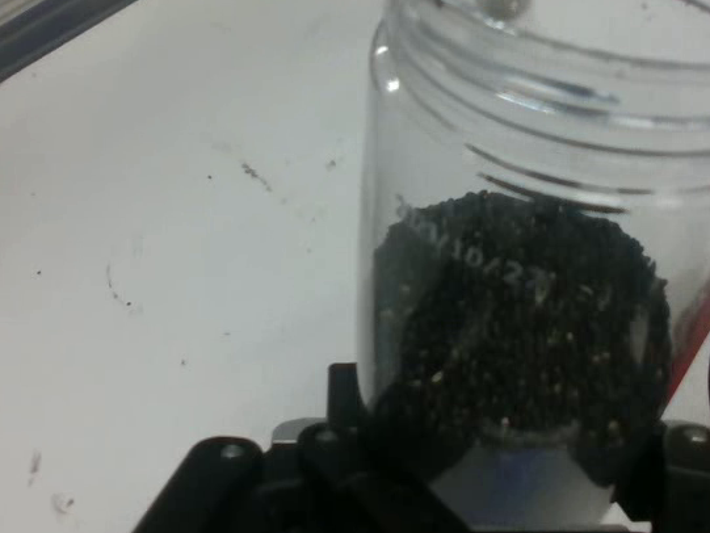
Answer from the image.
Operator: Is the distance from the camera to the surface at [55, 429] smaller than the distance from the camera to the surface at [62, 226]?
Robot: yes
Operator: Check whether the distance from the camera to the surface at [64, 528] is below 0.3 m.
Robot: no
Operator: In terms of depth, which comes first from the camera: the surface at [133, 254] or the surface at [62, 138]?
Robot: the surface at [133, 254]
Operator: What's the range from the camera to the surface at [171, 345]? Answer in meters.
Robot: 0.464 m
Operator: what's the real distance the surface at [55, 429] to the surface at [62, 226]
Answer in meters.
Robot: 0.166 m
Operator: Taking depth into account, what's the distance between the surface at [133, 254] and the surface at [62, 138]? Answer in meters.
Robot: 0.168 m
Operator: How far is the surface at [264, 151] from where the picture was taken? Answer in meters.
Robot: 0.525 m
Operator: dist the surface at [171, 345] to the surface at [264, 151]? Answer in meters.
Robot: 0.146 m
